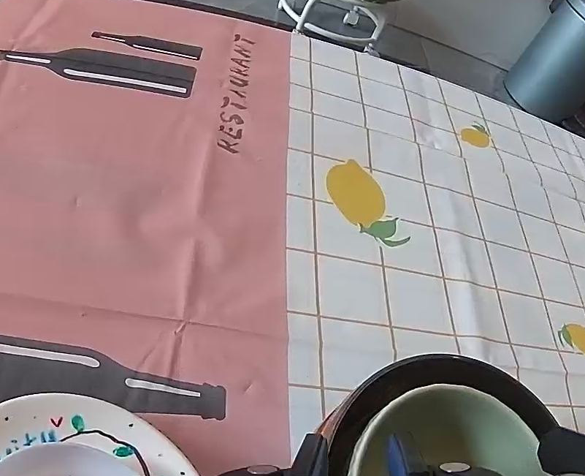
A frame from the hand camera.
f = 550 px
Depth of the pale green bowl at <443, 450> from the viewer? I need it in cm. 19.8 centimeters
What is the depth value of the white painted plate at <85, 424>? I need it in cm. 21.9 centimeters
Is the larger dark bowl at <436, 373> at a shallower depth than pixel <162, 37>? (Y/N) Y
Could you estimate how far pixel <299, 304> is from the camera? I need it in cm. 31.4 centimeters
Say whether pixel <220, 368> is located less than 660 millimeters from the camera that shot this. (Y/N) Y
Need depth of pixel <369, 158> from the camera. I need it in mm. 420 millimeters
